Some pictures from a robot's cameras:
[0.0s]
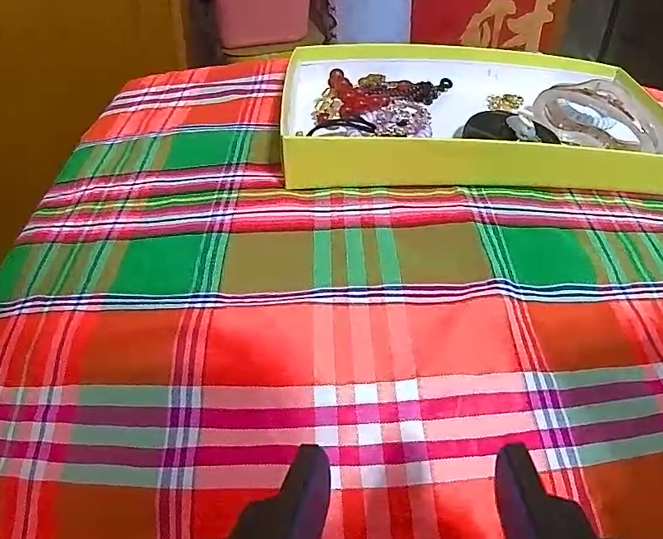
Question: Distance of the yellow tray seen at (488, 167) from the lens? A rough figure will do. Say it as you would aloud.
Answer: two hundred seventy-four millimetres

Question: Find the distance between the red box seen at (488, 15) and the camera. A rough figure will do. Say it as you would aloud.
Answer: one thousand eighty-three millimetres

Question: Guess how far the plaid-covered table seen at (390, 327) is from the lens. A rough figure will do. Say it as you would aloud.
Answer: two hundred twelve millimetres

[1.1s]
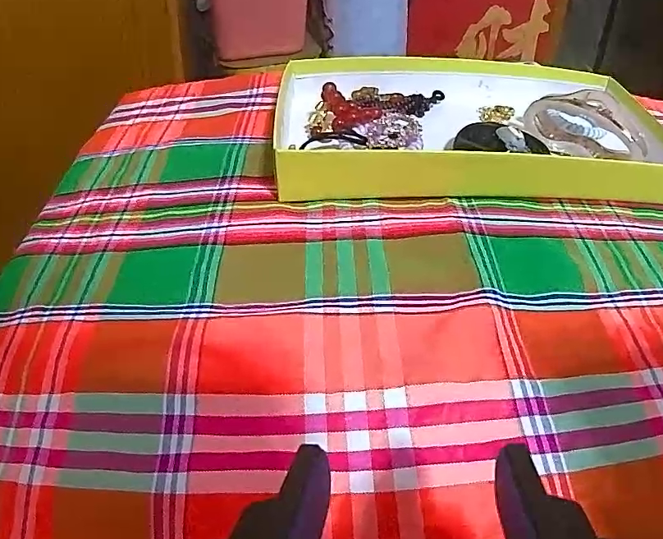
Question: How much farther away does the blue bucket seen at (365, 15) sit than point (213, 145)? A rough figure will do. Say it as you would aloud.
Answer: six hundred seventeen millimetres

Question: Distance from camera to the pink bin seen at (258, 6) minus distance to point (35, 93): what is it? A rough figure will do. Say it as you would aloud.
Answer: two hundred fifteen millimetres

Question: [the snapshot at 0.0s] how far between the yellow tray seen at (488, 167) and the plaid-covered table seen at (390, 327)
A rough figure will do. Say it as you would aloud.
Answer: one hundred twenty-two millimetres

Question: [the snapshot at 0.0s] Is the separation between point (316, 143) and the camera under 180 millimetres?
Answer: nope

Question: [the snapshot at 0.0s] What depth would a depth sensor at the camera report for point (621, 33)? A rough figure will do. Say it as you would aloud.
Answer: one thousand five hundred seventy-five millimetres

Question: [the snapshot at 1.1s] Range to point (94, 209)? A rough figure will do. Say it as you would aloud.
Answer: three hundred millimetres

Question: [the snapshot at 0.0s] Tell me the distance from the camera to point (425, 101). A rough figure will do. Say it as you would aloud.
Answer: three hundred fifty-seven millimetres

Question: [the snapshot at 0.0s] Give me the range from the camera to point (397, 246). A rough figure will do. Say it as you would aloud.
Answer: two hundred forty-eight millimetres

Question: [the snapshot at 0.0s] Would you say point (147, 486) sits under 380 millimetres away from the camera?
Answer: yep

